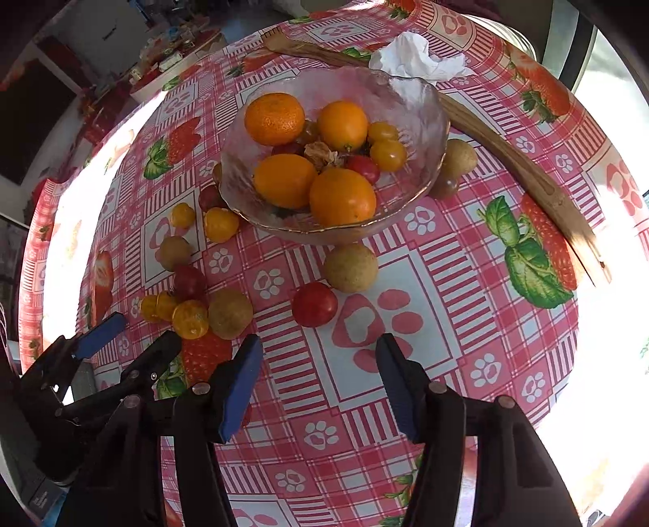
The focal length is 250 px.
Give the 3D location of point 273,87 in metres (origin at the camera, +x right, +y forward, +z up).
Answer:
(-0.028, 0.124, 0.121)

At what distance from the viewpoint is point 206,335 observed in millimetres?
148

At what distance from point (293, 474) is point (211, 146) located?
265mm

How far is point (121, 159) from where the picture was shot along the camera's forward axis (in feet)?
0.82

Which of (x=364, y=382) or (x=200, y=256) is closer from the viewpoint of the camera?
(x=364, y=382)

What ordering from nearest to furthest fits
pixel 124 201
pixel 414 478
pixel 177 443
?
pixel 177 443, pixel 414 478, pixel 124 201

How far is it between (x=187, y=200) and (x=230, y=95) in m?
0.15

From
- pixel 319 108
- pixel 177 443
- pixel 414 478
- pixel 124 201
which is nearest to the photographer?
pixel 177 443

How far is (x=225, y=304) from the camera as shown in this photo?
0.418 feet

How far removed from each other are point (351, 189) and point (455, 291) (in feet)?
0.25

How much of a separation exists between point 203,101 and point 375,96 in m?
0.23

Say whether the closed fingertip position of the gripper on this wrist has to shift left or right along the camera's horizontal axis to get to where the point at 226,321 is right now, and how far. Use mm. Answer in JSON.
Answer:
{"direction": "left", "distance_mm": 50}

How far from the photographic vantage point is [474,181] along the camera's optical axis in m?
0.13

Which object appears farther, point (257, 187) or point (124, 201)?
point (124, 201)

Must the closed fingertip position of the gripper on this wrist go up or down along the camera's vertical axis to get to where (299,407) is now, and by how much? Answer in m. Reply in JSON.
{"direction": "down", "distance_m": 0.036}

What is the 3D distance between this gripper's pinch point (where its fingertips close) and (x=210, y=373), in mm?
76

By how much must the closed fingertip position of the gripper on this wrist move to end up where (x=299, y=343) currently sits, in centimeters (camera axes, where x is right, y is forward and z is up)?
(-1.2, 0.5, 0.0)

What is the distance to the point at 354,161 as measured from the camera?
13.1 centimetres

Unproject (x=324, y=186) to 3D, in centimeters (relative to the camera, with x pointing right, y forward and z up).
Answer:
(0.3, 11.7, 4.4)

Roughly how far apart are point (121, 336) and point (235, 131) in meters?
0.20

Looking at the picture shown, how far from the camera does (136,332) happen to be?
6.51 inches

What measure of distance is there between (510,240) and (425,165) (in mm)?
70

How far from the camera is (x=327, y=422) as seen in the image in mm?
120

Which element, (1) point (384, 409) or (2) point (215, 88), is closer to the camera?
(1) point (384, 409)

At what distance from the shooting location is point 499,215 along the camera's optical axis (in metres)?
0.12

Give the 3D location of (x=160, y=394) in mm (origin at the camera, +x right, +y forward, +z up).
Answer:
(-119, 146, -89)

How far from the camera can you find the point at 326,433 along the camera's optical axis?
11.8 cm
